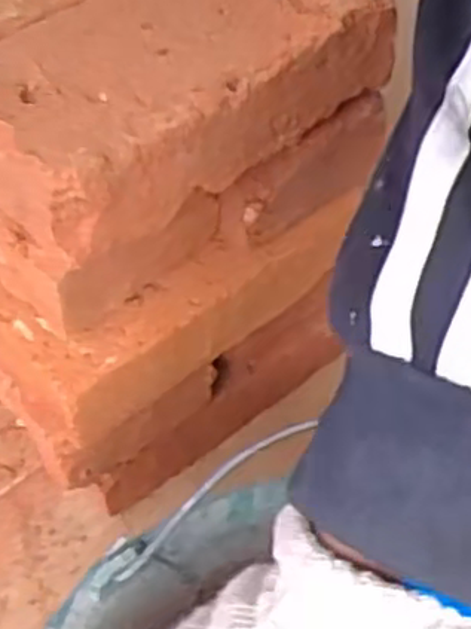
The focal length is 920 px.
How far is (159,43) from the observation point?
1.279 feet

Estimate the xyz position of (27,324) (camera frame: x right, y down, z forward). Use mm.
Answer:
(-97, 4, 424)

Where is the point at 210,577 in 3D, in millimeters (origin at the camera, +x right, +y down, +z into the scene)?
(-11, 106, 378)

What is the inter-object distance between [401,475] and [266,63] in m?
0.22

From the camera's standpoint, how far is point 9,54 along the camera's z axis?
0.39 metres

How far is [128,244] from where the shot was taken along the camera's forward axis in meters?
0.39

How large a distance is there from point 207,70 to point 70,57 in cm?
5.9

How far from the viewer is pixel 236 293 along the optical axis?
448 millimetres

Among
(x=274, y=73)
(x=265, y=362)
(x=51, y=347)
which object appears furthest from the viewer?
(x=265, y=362)

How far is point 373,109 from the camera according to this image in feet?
1.49

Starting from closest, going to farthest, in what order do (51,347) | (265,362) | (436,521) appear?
(436,521)
(51,347)
(265,362)

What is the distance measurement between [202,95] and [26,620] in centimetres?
30.0

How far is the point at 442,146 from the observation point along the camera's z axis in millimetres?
207

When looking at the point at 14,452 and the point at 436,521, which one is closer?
the point at 436,521

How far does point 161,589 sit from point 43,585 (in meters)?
0.17

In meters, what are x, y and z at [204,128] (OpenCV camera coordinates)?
(-0.013, -0.075, 0.368)

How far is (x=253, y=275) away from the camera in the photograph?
452 mm

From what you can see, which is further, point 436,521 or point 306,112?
point 306,112

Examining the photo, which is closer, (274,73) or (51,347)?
(274,73)

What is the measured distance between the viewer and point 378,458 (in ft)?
0.74

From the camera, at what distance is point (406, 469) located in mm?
222

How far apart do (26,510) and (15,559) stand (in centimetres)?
2.8

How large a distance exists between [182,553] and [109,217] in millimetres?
135
